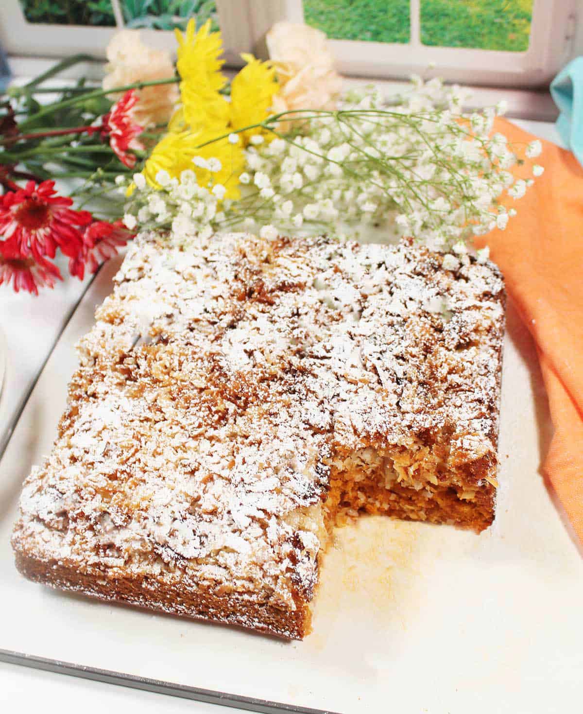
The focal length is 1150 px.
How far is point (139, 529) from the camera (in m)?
0.540
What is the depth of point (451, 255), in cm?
60.8
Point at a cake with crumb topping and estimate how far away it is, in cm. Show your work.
Position in the image: (265, 423)
Endpoints: (16, 544), (501, 304)
Size in the image = sqrt((501 - 16)^2 + (544 - 304)^2) = 541 px
Actual size ≈ 26.7 cm
Depth = focal length * actual size / size in the image = 1150 * 26.7 / 541 = 56.8 cm
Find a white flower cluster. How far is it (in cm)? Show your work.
Position in the image: (363, 175)
Endpoints: (129, 206), (540, 149)
Size in the image = sqrt((540 - 129)^2 + (206 - 149)^2) = 415 px
Actual size ≈ 23.7 cm
Depth = focal length * actual size / size in the image = 1150 * 23.7 / 415 = 65.7 cm
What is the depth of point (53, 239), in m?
0.630
